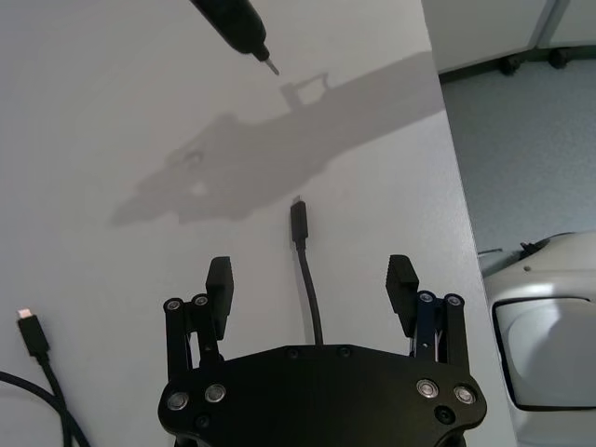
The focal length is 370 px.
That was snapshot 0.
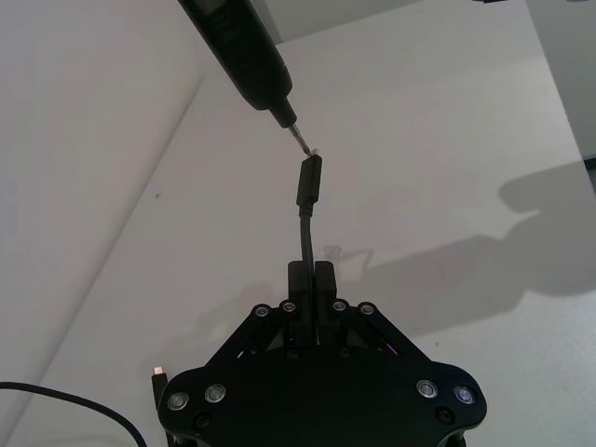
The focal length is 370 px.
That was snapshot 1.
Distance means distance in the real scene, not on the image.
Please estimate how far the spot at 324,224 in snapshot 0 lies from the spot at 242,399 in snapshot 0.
181 mm

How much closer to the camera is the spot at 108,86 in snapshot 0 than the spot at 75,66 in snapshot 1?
106 mm

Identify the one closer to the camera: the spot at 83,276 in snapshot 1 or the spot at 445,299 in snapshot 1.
the spot at 445,299 in snapshot 1

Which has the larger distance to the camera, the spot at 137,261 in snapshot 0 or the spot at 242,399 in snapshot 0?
the spot at 137,261 in snapshot 0

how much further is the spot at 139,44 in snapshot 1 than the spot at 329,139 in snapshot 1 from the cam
154 mm

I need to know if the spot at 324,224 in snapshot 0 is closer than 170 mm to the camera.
no

